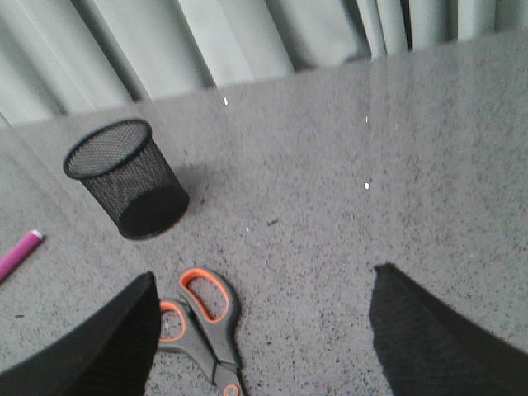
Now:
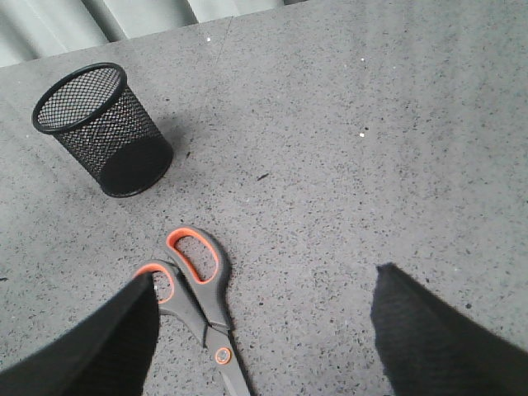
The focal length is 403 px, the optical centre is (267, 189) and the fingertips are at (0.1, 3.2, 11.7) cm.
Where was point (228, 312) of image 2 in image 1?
[237, 351]
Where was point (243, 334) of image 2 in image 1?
[251, 372]
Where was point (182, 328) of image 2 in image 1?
[192, 366]
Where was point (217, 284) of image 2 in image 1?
[227, 323]
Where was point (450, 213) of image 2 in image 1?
[450, 258]
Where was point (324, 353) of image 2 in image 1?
[330, 392]
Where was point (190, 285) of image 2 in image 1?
[200, 323]
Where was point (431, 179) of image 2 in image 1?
[433, 227]
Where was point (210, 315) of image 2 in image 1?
[220, 353]
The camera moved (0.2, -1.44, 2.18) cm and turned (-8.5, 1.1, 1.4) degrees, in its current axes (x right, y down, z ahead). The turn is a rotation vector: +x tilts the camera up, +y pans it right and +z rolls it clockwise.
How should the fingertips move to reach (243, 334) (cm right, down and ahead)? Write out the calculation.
Same point in image 1: (251, 372)
Lens distortion: small
Without the rotation = (251, 372) rotated by (8.5, -1.1, -1.4) degrees = (248, 304)
Shift in y = 304 - 334 = -30 px
Pixels from centre = 304 - 189 = 115 px
Depth = (focal length * move down - pixels from centre * move ahead) / shift = (403 * (-1.44) - 115 * 2.18) / (-30) = (-580.32 - 250.7) / (-30) = -831.02 / (-30) = 27.7 cm
Right of the camera = (x - centre x) * depth / focal length = (243 - 267) * 27.7 / 403 = -1.6 cm
Down from the camera = (y - centre y) * depth / focal length = (334 - 189) * 27.7 / 403 = 10.0 cm
From the fingertips = (right, down, depth) - fingertips = (-1.6, 10.0, 27.7) - (0.1, 3.2, 11.7) = (-1.7, 6.8, 16.0) cm
Between the fingers? no
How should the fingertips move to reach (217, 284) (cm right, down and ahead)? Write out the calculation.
Same point in image 1: (227, 323)
Lens distortion: small
Without the rotation = (227, 323) rotated by (8.5, -1.1, -1.4) degrees = (223, 260)
Shift in y = 260 - 284 = -24 px
Pixels from centre = 260 - 189 = 71 px
Depth = (focal length * move down - pixels from centre * move ahead) / shift = (403 * (-1.44) - 71 * 2.18) / (-24) = (-580.32 - 154.78) / (-24) = -735.1 / (-24) = 30.6 cm
Right of the camera = (x - centre x) * depth / focal length = (217 - 267) * 30.6 / 403 = -3.8 cm
Down from the camera = (y - centre y) * depth / focal length = (284 - 189) * 30.6 / 403 = 7.2 cm
From the fingertips = (right, down, depth) - fingertips = (-3.8, 7.2, 30.6) - (0.1, 3.2, 11.7) = (-3.9, 4.0, 18.9) cm
Between the fingers? no
